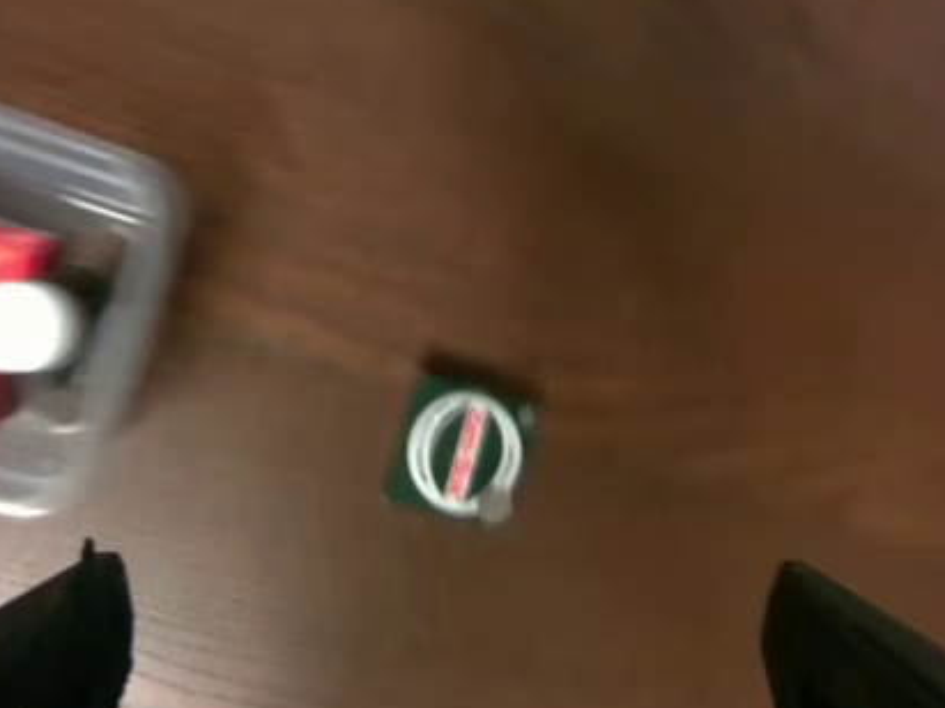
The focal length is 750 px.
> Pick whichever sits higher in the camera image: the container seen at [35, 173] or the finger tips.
The container seen at [35, 173]
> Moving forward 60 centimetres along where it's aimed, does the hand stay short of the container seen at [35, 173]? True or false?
False
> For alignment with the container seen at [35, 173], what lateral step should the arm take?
19.2 centimetres to the left
